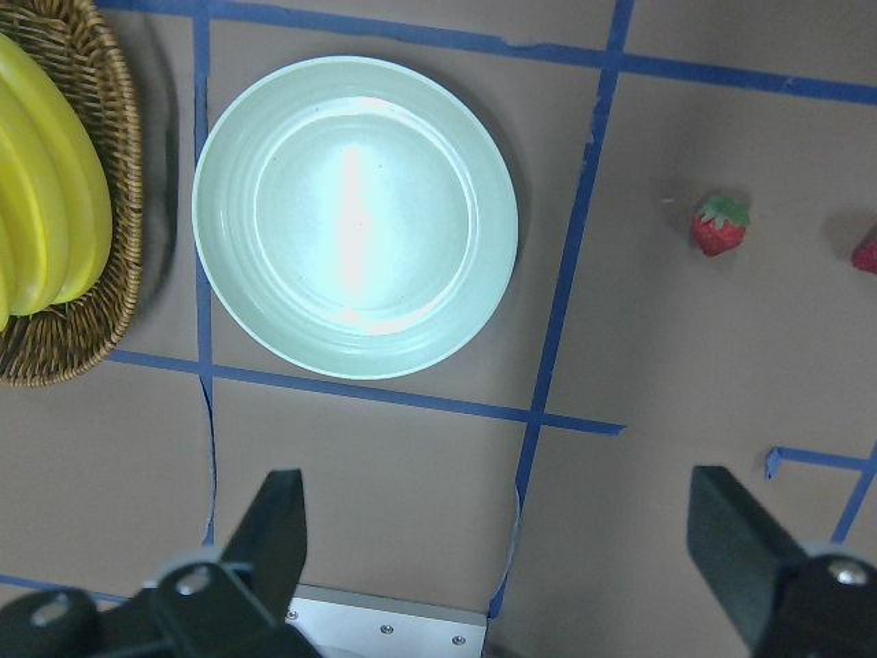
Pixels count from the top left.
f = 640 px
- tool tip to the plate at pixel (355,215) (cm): 27.0
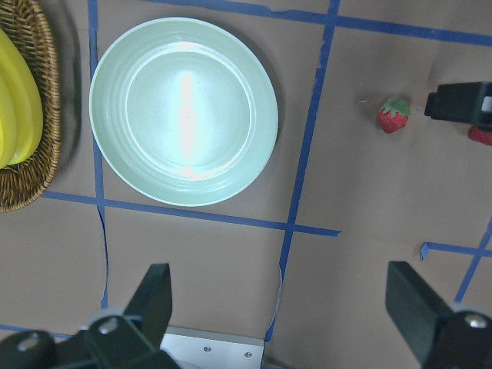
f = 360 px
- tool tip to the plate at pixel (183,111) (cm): 26.8
